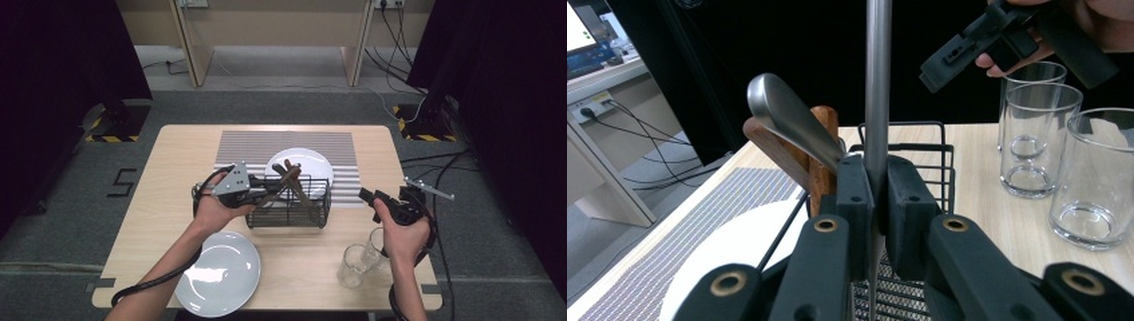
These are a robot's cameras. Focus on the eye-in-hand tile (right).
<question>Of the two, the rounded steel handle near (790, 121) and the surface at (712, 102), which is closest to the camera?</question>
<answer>The rounded steel handle near (790, 121).</answer>
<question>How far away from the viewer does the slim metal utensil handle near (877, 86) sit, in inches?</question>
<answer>~3.6 in.</answer>
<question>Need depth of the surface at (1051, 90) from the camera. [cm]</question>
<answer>~28.9 cm.</answer>
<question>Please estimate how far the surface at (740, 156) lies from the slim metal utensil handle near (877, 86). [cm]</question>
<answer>~50.4 cm.</answer>
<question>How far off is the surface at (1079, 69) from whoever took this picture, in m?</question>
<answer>~0.232 m.</answer>
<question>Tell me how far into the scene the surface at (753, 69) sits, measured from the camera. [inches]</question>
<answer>~53.3 in.</answer>
